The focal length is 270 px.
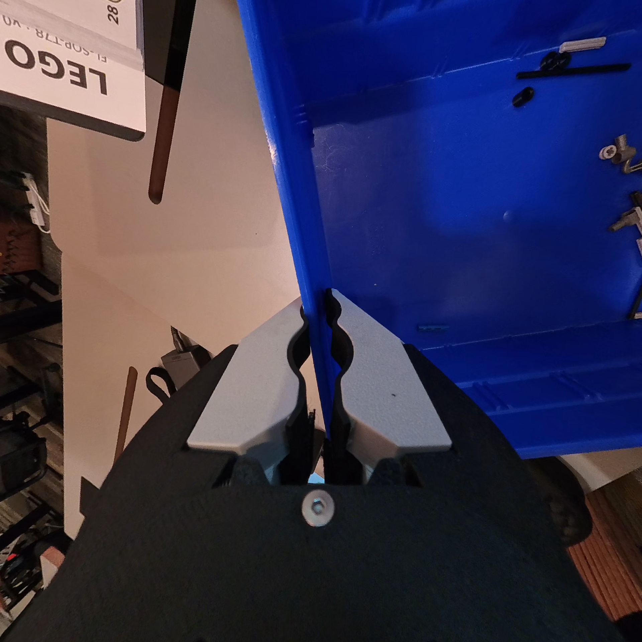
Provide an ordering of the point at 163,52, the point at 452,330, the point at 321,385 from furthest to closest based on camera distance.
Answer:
the point at 163,52
the point at 452,330
the point at 321,385

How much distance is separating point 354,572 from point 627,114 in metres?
0.280

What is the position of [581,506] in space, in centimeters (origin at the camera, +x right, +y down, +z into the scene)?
(25.4, 18.0, 26.2)

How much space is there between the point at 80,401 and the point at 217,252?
1.808ft

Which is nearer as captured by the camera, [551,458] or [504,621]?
[504,621]

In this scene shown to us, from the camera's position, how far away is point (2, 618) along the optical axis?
3280 mm

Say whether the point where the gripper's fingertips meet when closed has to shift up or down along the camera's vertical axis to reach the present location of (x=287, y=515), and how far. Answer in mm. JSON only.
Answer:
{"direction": "down", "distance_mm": 50}

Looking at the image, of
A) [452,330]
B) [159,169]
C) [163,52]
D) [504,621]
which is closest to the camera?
[504,621]

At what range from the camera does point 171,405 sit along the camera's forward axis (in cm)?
7.3

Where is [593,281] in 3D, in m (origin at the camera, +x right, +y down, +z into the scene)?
(0.202, -0.029, 0.200)

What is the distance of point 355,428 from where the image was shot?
68 mm

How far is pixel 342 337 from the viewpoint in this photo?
0.326 feet

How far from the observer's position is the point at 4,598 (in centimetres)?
307.6

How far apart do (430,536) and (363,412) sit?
2.9 centimetres

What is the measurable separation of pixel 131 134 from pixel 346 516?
0.506 ft

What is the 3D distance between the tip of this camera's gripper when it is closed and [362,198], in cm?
8.6

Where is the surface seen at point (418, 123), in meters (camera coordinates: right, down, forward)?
(0.064, -0.128, 0.176)

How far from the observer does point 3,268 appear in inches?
58.83

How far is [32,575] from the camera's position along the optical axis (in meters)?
3.212

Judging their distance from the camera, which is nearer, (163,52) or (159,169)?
(163,52)

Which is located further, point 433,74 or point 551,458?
point 551,458

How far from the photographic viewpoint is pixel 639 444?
0.419 ft

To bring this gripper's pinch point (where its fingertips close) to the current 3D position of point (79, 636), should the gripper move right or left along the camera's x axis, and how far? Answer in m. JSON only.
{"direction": "left", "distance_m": 0.033}

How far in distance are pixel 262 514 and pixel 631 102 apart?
288 mm

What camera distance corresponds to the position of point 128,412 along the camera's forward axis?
54.8 centimetres

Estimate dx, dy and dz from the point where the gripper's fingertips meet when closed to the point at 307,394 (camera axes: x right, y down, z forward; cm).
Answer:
(-1.6, 10.3, 17.2)

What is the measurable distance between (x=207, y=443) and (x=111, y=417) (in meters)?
0.690
